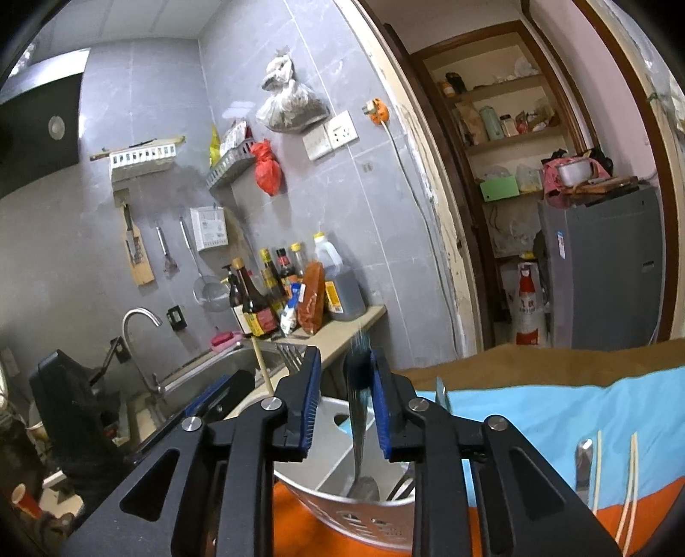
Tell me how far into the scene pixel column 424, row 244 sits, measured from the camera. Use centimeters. 62.3 centimeters
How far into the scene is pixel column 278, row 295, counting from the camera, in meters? 0.872 meters
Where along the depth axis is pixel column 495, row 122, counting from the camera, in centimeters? 127.7 centimeters
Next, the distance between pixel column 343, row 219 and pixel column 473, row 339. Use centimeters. 49.5 centimeters
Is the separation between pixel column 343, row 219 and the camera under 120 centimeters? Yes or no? yes
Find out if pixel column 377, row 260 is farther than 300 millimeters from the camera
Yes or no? yes
